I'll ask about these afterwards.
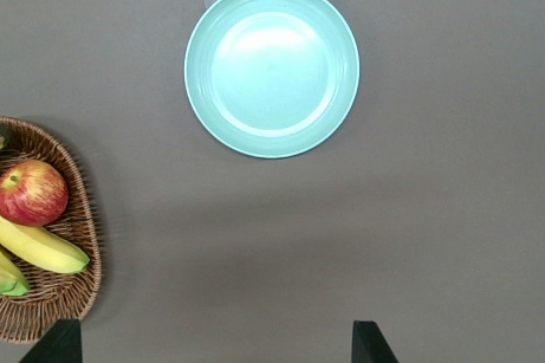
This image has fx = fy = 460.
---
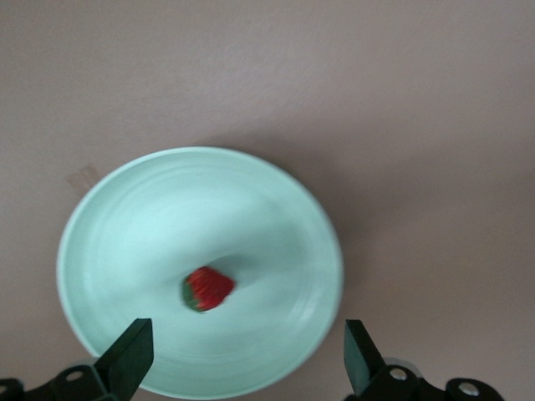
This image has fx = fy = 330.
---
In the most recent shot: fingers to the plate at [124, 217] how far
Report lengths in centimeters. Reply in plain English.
The distance separating the plate at [124, 217] from the fingertips is 12.7 cm.
